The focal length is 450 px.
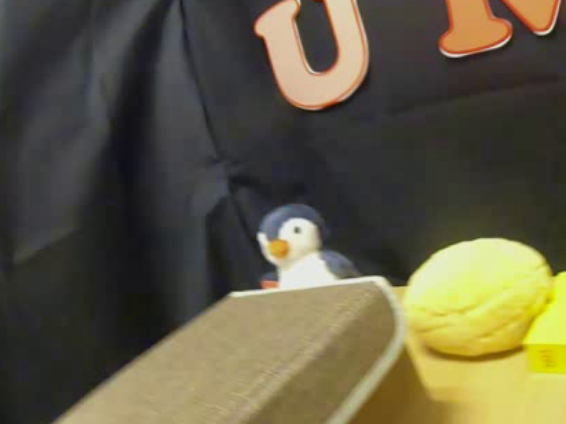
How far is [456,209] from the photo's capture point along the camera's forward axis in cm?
72.1

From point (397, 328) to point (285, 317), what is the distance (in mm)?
84

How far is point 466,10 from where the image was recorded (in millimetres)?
599

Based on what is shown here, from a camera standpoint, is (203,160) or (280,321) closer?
(280,321)

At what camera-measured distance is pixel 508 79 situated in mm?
588

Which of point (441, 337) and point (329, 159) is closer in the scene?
point (441, 337)

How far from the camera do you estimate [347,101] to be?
82.3 centimetres

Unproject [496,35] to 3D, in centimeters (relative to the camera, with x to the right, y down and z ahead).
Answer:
(27.3, -31.6, 57.7)

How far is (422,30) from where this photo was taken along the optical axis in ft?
2.19

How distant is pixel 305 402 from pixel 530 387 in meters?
0.25

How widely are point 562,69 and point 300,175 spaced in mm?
588

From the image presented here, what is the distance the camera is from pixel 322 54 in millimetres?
836

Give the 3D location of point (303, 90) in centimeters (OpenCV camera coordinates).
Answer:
(2.0, -27.8, 89.8)

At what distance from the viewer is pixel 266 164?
1053 millimetres

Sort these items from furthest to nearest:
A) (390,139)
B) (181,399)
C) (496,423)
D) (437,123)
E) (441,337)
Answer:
1. (390,139)
2. (437,123)
3. (441,337)
4. (496,423)
5. (181,399)

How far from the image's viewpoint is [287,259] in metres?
0.67

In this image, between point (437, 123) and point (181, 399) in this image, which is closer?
point (181, 399)

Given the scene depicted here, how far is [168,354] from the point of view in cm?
36.6

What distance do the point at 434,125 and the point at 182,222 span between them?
2.245ft

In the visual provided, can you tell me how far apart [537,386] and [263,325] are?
0.873 ft

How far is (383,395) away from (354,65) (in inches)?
26.52

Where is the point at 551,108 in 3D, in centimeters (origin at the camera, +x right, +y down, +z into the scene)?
(35.9, -18.8, 55.2)

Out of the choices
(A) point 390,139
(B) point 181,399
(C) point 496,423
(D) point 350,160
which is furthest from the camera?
(D) point 350,160
